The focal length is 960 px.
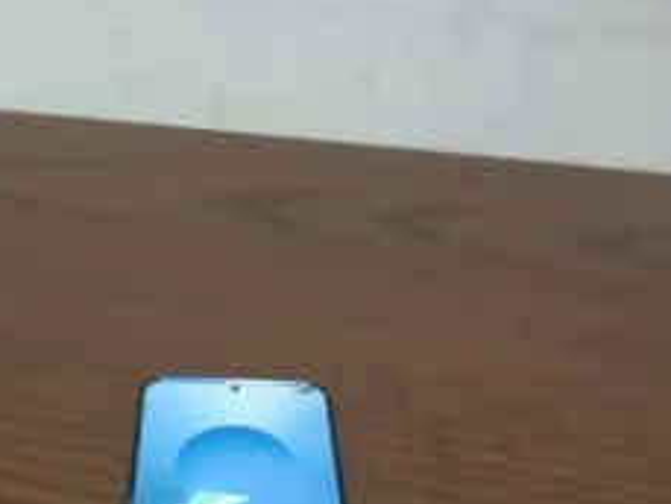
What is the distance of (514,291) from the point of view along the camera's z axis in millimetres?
482

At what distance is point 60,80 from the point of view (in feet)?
1.954

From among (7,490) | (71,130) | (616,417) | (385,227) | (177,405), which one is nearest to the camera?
(7,490)

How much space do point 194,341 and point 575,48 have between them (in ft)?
1.047

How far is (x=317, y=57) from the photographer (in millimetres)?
596

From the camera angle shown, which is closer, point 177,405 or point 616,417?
point 177,405

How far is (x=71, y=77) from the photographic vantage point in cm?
59.5

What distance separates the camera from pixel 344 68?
23.65 inches

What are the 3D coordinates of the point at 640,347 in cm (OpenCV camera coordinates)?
(13.4, 4.3, 45.2)

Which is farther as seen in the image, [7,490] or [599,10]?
[599,10]

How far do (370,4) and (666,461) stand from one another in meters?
0.319

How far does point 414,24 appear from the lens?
589 millimetres

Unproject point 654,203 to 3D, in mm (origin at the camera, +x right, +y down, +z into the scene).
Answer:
(182, -28, 589)

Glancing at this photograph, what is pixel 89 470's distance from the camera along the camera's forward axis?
335 millimetres

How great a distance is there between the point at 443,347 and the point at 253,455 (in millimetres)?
119

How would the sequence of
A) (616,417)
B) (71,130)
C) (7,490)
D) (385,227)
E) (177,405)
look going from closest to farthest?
1. (7,490)
2. (177,405)
3. (616,417)
4. (385,227)
5. (71,130)

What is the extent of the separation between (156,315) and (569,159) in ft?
1.054

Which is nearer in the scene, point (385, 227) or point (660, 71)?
point (385, 227)

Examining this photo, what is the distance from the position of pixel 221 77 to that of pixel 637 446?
0.337 m

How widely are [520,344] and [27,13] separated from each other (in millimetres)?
357

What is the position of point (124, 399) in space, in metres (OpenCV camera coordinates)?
(-0.085, 0.059, 0.372)

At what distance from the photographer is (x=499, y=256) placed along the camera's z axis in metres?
0.510

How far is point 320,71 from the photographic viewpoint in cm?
60.1
